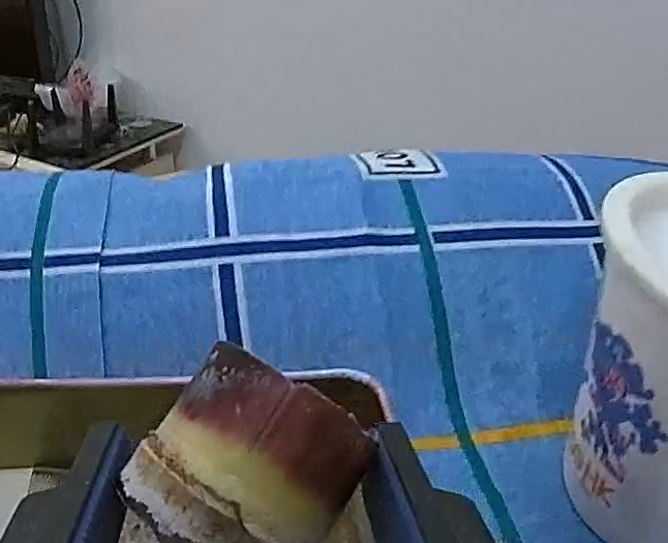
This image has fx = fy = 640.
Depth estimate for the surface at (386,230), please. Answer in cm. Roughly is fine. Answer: 25
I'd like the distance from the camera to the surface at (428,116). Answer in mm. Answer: 1197
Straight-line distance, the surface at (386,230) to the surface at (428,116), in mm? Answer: 1001
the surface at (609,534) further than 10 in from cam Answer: no
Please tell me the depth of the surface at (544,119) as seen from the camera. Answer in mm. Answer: 1083
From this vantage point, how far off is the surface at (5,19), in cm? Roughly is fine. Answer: 149
